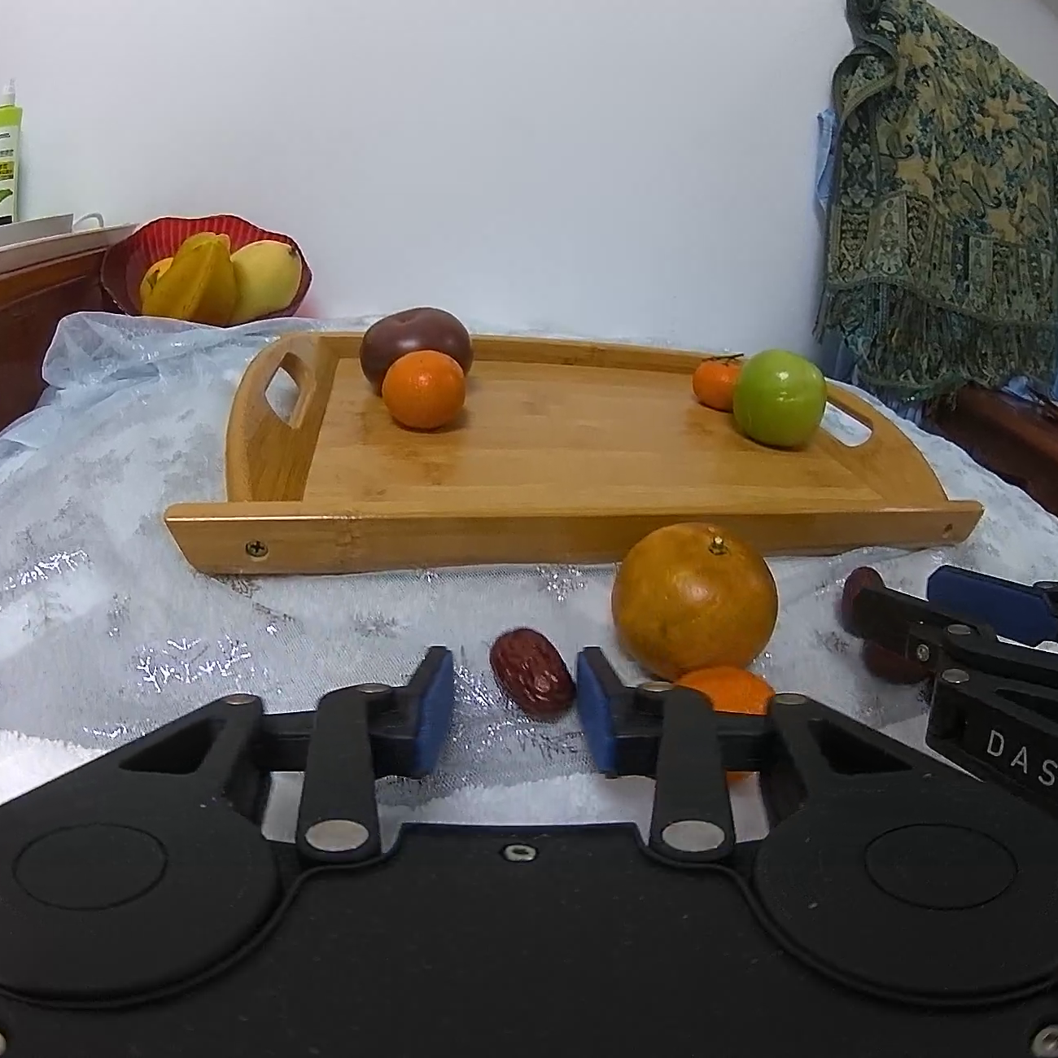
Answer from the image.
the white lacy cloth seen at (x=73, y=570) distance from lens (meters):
0.192
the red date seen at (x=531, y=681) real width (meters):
0.019
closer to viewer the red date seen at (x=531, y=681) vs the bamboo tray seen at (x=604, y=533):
red date
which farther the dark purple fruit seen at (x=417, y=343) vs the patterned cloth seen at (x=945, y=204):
patterned cloth
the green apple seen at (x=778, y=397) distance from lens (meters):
0.325
